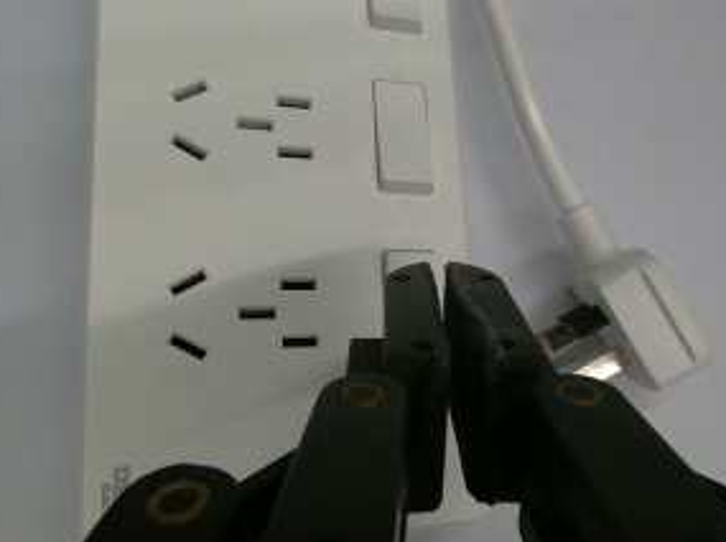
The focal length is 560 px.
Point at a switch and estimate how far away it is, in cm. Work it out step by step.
Position in the image: (406, 159)
Opposite edges: (379, 139), (429, 137)
Size in the image = √((429 - 379)² + (139 - 137)²) = 50 px
Physical size ≈ 1.3 cm
Depth = focal length × physical size / size in the image = 560 × 1.3 / 50 = 14.6 cm
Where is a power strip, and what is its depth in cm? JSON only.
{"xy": [278, 159], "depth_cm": 12.6}
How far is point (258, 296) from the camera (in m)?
0.120
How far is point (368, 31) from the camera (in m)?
0.139
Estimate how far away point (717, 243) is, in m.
0.192
